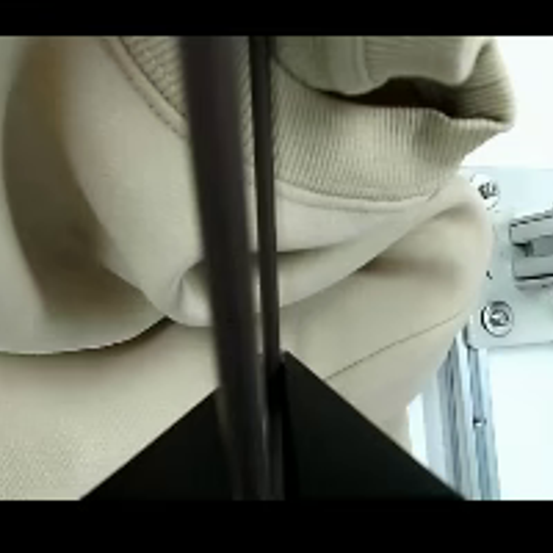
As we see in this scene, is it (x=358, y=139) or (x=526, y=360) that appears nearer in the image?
(x=358, y=139)

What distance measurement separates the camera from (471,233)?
262 mm

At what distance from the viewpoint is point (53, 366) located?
248mm

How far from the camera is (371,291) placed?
0.258 m

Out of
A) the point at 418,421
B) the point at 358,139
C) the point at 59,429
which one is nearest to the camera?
the point at 358,139

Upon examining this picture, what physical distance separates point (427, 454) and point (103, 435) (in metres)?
0.182

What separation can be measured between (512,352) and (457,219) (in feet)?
0.506

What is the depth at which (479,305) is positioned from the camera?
366 millimetres

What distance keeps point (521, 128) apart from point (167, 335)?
25.9 centimetres

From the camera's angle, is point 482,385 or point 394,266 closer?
point 394,266

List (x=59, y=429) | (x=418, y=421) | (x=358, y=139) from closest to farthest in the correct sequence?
(x=358, y=139) < (x=59, y=429) < (x=418, y=421)

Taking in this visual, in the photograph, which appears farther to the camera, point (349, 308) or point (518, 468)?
point (518, 468)

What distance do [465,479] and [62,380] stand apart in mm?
224

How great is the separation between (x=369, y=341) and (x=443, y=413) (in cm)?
12.4

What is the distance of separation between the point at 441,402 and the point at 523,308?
0.073 meters

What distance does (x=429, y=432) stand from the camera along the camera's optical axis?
0.355 m

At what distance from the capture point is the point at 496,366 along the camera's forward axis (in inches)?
14.80

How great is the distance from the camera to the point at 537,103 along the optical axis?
1.330 ft

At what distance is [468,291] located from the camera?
10.35 inches

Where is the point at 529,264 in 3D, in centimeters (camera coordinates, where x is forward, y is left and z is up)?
(36.6, -13.7, 0.7)

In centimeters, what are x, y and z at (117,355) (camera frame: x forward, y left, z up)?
(25.3, 6.1, -3.0)

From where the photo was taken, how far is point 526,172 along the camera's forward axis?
1.272 ft

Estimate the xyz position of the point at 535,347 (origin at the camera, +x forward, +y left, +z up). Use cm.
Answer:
(38.9, -15.0, -4.1)
